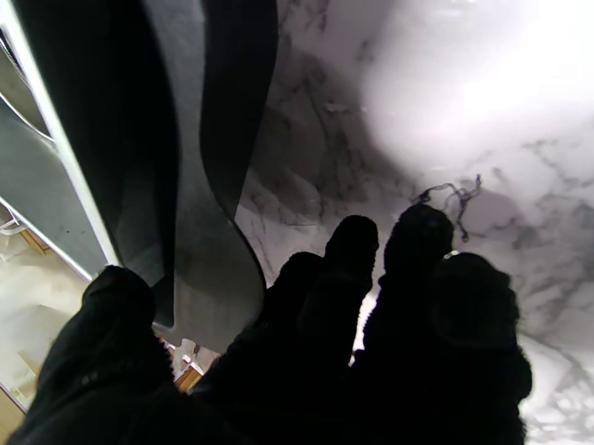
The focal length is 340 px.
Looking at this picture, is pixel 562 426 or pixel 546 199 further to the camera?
pixel 562 426

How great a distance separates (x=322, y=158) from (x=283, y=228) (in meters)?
0.05

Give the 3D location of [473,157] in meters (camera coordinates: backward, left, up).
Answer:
(-0.103, -0.051, 0.019)

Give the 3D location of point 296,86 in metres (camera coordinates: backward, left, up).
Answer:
(-0.122, 0.001, 0.048)

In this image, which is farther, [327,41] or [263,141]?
[263,141]

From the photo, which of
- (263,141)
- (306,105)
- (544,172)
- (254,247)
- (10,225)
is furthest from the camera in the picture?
(10,225)

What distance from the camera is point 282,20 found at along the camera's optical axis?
4.40 inches

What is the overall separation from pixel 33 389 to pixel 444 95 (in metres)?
0.89

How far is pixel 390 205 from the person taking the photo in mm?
129

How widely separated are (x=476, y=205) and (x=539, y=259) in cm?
2.5

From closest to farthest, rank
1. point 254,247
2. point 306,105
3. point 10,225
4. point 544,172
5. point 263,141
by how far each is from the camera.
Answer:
point 544,172 → point 306,105 → point 263,141 → point 254,247 → point 10,225

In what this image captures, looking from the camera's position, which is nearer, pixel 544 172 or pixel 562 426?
pixel 544 172

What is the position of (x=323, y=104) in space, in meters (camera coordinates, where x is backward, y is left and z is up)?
(-0.121, -0.009, 0.041)

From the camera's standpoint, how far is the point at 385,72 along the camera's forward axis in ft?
0.34

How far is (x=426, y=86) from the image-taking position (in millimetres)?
99

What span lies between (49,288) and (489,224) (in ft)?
3.11

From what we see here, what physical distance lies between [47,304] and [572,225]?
95.9 centimetres

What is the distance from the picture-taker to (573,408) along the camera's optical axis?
136 millimetres

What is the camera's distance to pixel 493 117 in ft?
0.31

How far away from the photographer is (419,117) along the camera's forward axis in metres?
0.10

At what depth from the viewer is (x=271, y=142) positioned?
5.69 inches

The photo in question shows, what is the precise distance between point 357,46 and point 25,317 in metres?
0.93

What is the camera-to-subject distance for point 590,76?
0.08 meters
